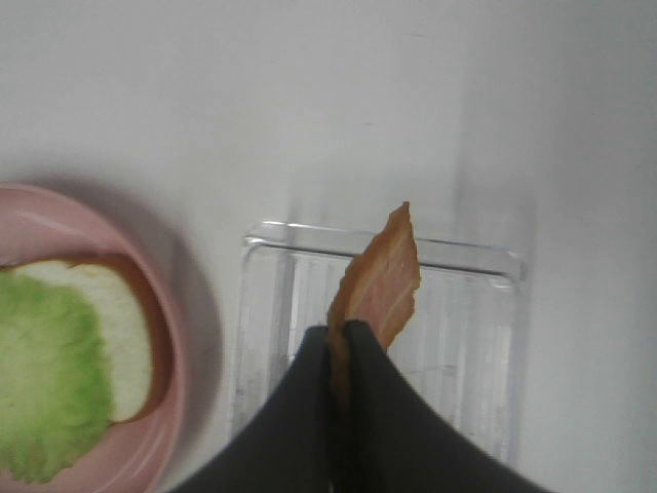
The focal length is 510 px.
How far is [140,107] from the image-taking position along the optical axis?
1.022 ft

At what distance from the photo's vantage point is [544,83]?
279 mm

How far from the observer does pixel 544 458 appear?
280mm

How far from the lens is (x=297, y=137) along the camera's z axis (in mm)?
298

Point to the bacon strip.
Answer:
(382, 280)

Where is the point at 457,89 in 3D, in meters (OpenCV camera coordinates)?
(0.071, -0.077, 0.285)

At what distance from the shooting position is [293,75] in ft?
0.977

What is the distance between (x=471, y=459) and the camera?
0.067 m

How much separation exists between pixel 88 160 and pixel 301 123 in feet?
0.438

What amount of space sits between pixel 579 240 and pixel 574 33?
11.0cm

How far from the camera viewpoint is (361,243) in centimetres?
29.2

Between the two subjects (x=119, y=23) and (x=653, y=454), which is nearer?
(x=653, y=454)

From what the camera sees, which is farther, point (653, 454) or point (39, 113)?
point (39, 113)

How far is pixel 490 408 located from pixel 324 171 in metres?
0.160

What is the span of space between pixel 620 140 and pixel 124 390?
0.986ft

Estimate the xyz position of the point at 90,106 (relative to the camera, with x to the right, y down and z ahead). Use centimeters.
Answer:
(-14.5, -7.5, 31.6)

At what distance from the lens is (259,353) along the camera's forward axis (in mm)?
301
